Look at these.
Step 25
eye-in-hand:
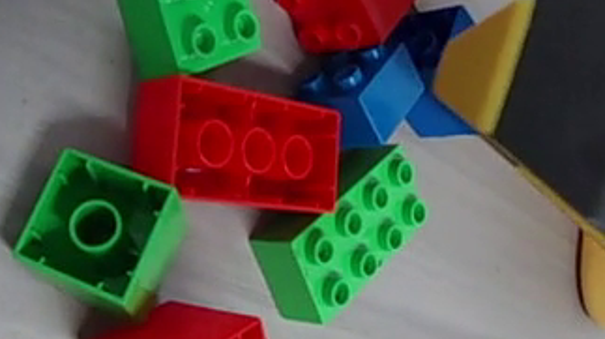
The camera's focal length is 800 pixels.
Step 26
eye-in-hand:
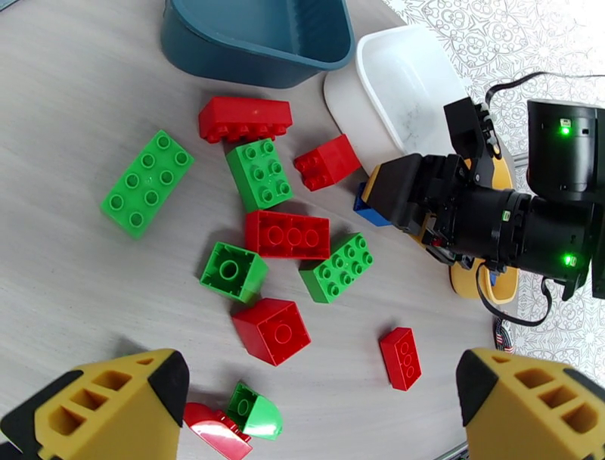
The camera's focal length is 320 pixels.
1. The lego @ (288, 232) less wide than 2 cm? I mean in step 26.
no
